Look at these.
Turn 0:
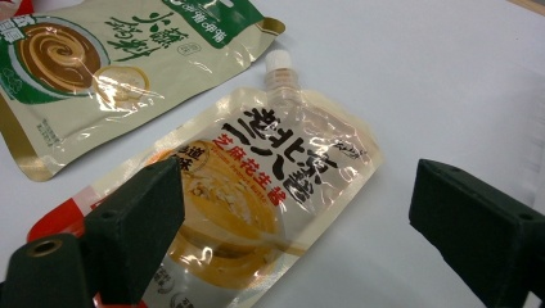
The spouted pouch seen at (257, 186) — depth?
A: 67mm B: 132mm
B
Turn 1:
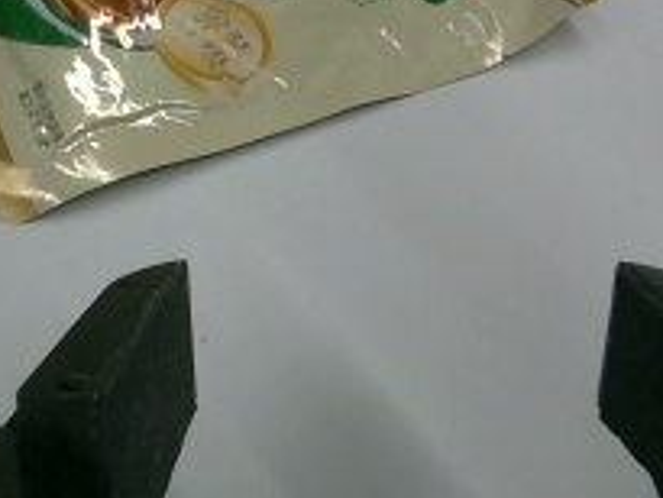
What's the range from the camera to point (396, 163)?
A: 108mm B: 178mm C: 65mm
B
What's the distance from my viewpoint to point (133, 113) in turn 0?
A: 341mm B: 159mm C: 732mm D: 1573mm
B
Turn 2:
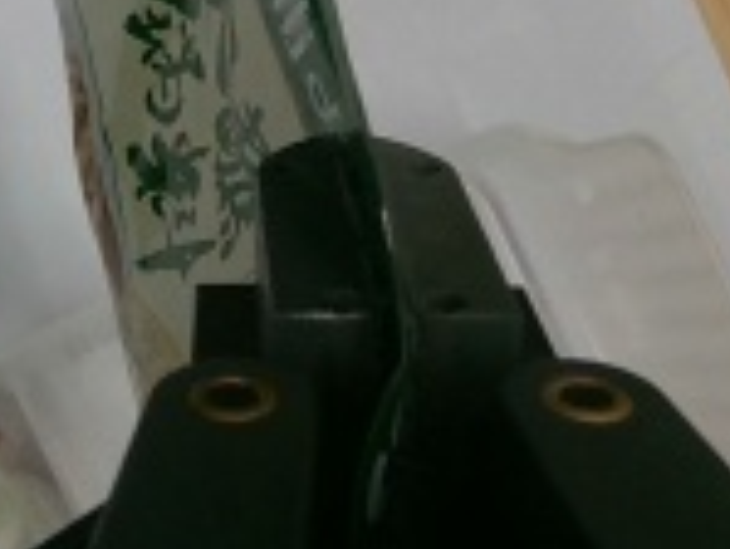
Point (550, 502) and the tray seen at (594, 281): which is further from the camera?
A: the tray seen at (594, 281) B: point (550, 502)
A
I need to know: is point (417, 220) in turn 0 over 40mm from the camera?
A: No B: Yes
B
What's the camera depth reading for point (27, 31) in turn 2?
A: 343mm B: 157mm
A
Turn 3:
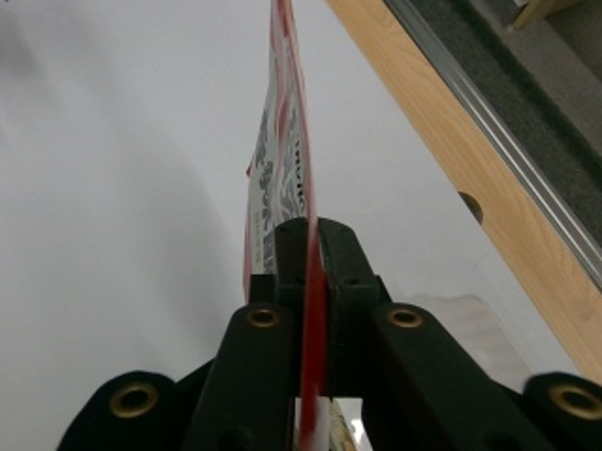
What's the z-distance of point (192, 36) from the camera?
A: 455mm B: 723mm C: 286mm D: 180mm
A
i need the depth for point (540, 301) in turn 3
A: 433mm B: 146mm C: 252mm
A
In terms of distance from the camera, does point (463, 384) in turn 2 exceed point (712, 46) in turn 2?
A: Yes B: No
B
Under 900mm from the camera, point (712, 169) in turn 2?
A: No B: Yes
B
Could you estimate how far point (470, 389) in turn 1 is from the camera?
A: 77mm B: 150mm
B
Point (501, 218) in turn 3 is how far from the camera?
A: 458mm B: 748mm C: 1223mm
A
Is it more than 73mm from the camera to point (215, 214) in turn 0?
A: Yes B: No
A
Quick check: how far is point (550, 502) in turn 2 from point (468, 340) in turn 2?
17mm
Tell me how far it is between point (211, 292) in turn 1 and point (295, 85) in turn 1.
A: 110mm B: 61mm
B
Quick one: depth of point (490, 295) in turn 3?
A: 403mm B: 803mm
A
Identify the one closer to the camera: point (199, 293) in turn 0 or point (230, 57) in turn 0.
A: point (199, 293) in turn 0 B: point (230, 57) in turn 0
A
